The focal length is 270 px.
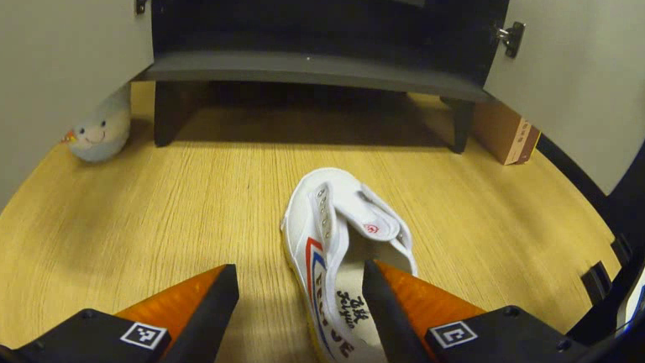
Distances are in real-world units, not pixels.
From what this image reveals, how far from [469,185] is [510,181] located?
0.372ft

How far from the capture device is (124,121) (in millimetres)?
260

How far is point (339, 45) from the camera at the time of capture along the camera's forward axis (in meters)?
0.40

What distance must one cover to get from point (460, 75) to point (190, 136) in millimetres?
447

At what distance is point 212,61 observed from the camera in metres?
0.27

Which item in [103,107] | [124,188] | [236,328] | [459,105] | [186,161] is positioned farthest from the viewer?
[459,105]

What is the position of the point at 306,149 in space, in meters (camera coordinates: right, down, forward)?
(-0.021, -0.050, 0.367)

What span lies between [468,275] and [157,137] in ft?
1.39

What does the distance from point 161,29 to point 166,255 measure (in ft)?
1.07

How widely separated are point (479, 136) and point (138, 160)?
58.6 cm

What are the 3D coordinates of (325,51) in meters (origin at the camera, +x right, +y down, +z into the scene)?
(0.008, -0.217, 0.356)

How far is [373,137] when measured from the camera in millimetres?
418

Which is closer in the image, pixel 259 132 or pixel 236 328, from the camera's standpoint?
pixel 236 328

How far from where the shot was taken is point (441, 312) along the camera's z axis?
0.318 feet

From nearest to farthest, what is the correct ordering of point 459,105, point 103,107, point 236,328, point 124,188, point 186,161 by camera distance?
point 236,328 → point 103,107 → point 124,188 → point 186,161 → point 459,105

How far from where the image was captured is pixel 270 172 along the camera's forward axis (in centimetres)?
32.1

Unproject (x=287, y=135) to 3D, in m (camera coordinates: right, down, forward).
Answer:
(-0.051, -0.076, 0.385)

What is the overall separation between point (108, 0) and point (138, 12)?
0.06m

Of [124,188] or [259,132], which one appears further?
[259,132]

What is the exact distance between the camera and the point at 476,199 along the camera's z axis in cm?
33.9

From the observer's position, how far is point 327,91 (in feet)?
1.73

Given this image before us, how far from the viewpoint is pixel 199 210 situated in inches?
10.17
